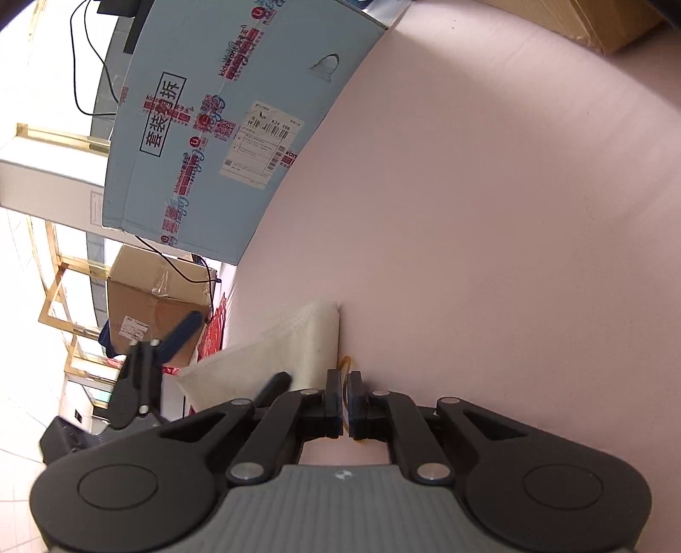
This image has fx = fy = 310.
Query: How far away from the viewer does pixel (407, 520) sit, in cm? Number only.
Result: 4.3
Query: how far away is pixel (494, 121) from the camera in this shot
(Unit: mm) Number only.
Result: 128
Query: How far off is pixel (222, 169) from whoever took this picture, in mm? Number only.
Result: 415
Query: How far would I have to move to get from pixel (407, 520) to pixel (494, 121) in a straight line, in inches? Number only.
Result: 6.6
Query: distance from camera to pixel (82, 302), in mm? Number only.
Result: 3062
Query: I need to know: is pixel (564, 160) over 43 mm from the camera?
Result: Yes.
